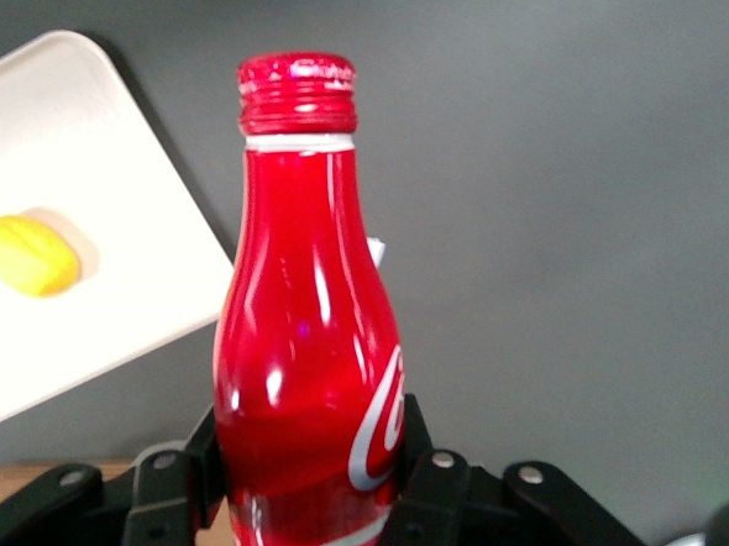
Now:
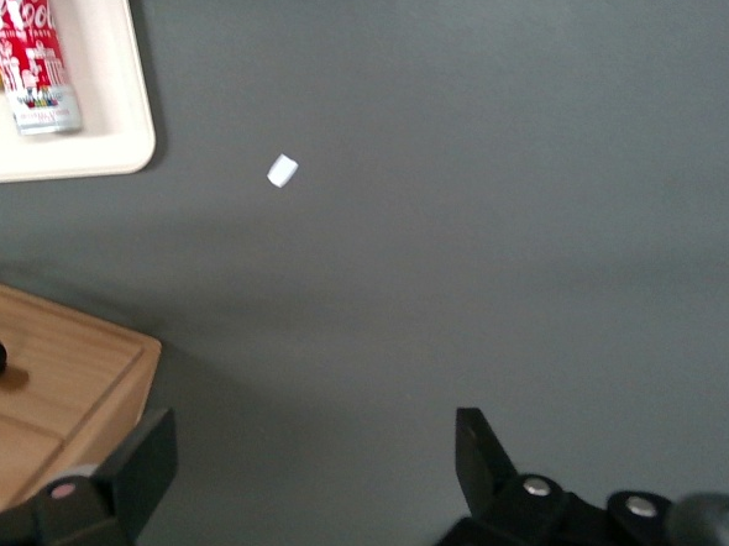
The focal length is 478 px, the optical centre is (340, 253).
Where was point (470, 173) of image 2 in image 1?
[567, 185]
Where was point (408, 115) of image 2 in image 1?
[485, 153]
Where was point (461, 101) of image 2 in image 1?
[535, 118]
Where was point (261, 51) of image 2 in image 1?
hidden
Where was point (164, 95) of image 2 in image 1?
[233, 230]
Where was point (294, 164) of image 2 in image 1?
[385, 246]
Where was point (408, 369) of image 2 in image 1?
[567, 399]
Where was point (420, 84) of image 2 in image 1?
[487, 118]
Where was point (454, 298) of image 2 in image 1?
[591, 313]
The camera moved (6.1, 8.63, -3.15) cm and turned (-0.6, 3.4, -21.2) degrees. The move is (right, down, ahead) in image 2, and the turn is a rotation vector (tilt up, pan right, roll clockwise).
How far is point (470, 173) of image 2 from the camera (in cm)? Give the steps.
Same point in image 1: (567, 185)
Lens distortion: small
Corrected for the turn = (567, 185) rotated by (0.6, -3.4, 21.2) degrees = (544, 261)
Disparity in y = 261 - 173 = 88 px
Pixels from centre = 261 - 253 = 8 px
Depth = (focal length · move down - pixels from centre · move ahead) / disparity = (478 · 8.63 - 8 · (-3.15)) / 88 = (4125.14 - (-25.2)) / 88 = 4150.34 / 88 = 47.2 cm
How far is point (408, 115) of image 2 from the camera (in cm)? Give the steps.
Same point in image 1: (485, 153)
Lens distortion: small
Corrected for the turn = (485, 153) rotated by (0.6, -3.4, 21.2) degrees = (482, 203)
Disparity in y = 203 - 115 = 88 px
Pixels from centre = 203 - 253 = -50 px
Depth = (focal length · move down - pixels from centre · move ahead) / disparity = (478 · 8.63 - (-50) · (-3.15)) / 88 = (4125.14 - 157.5) / 88 = 3967.64 / 88 = 45.1 cm
